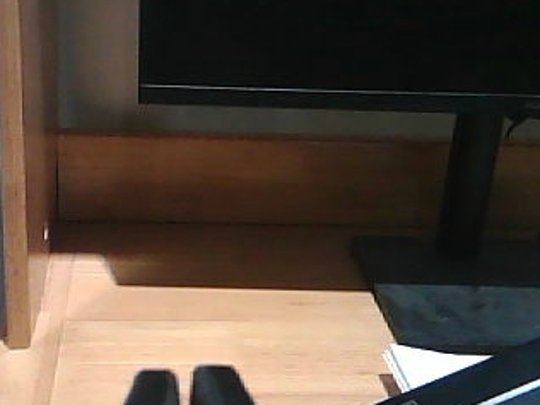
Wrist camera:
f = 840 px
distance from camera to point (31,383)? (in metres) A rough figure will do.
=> 0.49
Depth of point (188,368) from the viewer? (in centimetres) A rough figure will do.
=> 51
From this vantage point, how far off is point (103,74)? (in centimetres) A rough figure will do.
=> 73
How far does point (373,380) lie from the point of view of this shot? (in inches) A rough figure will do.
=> 21
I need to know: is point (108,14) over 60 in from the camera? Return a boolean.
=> false
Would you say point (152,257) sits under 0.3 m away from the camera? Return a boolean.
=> false
